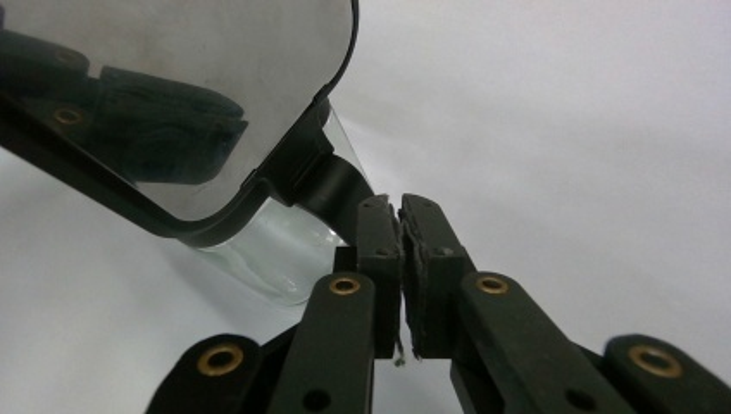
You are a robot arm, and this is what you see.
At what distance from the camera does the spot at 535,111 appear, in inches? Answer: 7.6 in
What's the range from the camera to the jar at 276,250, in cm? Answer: 19.3 cm
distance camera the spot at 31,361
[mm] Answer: 203 mm
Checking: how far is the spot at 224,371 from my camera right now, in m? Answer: 0.051 m
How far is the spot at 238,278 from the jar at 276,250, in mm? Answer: 24 mm
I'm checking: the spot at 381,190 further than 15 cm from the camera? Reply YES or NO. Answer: YES
